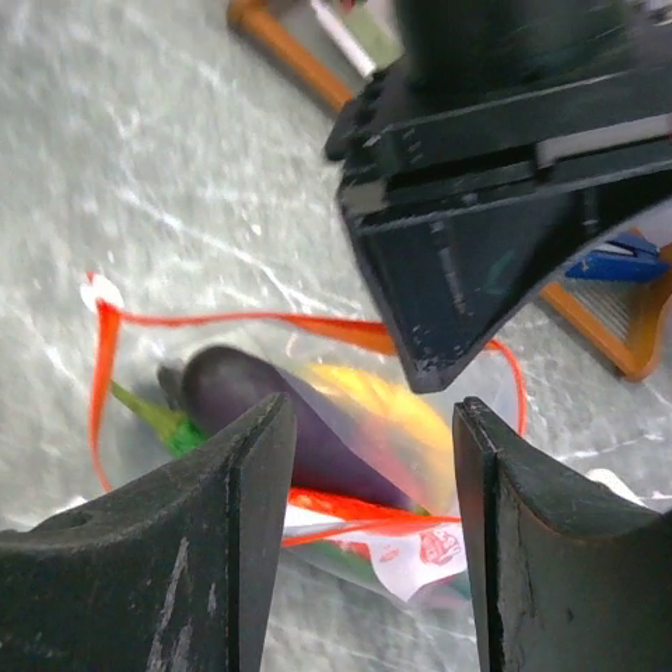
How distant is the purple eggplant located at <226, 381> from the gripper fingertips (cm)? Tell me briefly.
13.2 centimetres in a straight line.
